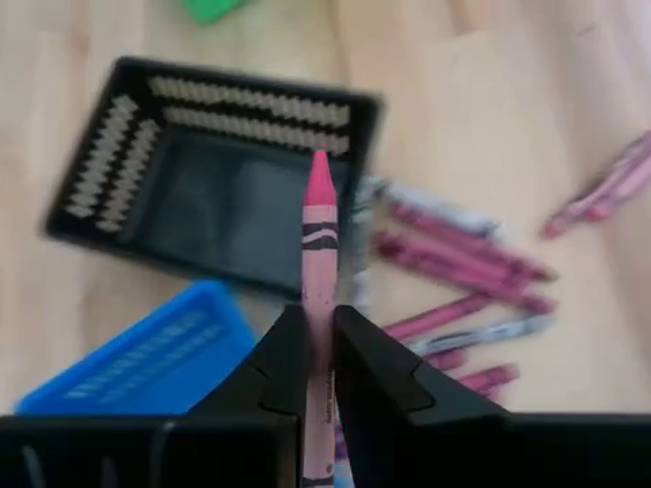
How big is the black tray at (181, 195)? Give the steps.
Actual span ≈ 15.2 cm
Opposite edges: (82, 137), (350, 201)
Span in pixels = √((350 − 82)² + (201 − 137)²) = 276 px
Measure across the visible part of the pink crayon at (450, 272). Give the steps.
Actual span ≈ 9.2 cm
Opposite edges: (376, 240), (544, 313)
Span in pixels = √((544 − 376)² + (313 − 240)²) = 183 px
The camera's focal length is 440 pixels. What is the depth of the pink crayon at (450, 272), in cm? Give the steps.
Depth = focal length × actual span ÷ span in pixels = 440 × 9.2 ÷ 183 = 22.1 cm
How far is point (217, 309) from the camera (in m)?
0.20
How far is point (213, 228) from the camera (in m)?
0.27
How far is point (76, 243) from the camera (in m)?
0.22
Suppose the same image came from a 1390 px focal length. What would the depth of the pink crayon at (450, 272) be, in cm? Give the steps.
Depth = focal length × actual span ÷ span in pixels = 1390 × 9.2 ÷ 183 = 69.9 cm
